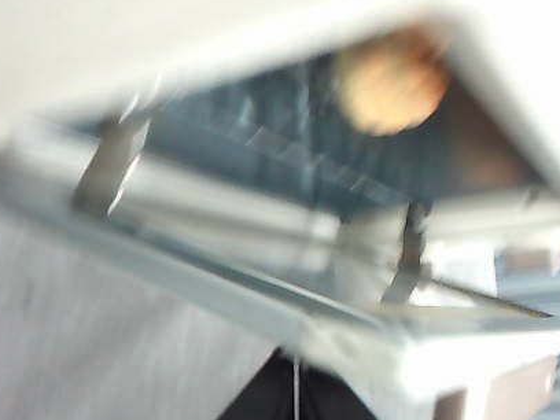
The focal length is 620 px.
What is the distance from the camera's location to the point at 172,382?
1.041 feet

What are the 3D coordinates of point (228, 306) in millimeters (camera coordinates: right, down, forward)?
(-10, 18, 118)

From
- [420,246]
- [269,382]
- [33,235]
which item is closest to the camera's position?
[269,382]

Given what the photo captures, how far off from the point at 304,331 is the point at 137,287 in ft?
0.71

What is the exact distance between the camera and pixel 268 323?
0.11m

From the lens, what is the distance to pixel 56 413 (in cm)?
25.8

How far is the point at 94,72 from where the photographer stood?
0.13 m

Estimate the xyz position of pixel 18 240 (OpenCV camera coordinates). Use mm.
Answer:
(-105, 12, 254)

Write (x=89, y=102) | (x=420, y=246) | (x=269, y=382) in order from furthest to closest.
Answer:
1. (x=420, y=246)
2. (x=89, y=102)
3. (x=269, y=382)

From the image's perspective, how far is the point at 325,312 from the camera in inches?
4.19

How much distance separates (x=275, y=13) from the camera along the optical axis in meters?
0.11

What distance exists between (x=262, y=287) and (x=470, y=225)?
0.920 ft

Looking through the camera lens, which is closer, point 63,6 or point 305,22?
point 305,22

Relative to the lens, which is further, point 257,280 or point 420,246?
point 420,246

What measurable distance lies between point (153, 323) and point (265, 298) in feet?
0.70

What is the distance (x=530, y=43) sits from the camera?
138 millimetres

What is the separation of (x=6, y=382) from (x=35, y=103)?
0.14 m

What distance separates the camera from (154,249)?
14.1 cm

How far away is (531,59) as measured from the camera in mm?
142

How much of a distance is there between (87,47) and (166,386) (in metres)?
0.22

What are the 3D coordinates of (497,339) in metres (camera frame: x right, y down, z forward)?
(0.043, 0.026, 0.122)

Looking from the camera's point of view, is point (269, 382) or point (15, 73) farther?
point (15, 73)

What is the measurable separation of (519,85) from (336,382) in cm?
8.9
